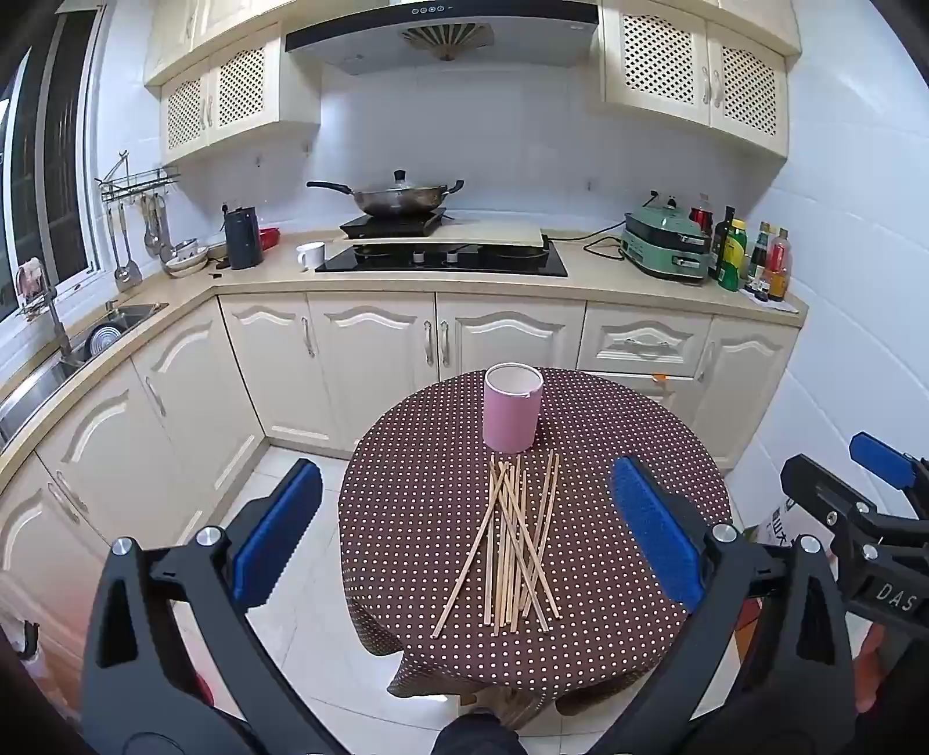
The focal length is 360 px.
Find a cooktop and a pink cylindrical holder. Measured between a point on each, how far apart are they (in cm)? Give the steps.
Cooktop: pixel (440, 258), depth ≈ 100.3 cm
Pink cylindrical holder: pixel (512, 416), depth ≈ 46.6 cm
Gap in the image plane ≈ 38.9 cm
Depth gap = 100.3 - 46.6 = 53.7 cm
Straight-line distance = sqrt(gap in the image plane^2 + depth gap^2) = sqrt(38.9^2 + 53.7^2) = 66.3 cm
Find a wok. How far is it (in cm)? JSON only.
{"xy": [401, 194], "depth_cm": 97.6}
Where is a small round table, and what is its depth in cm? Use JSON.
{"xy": [610, 639], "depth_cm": 25.5}
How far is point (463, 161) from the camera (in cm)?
122.6
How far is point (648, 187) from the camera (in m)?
1.162
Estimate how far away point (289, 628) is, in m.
0.736
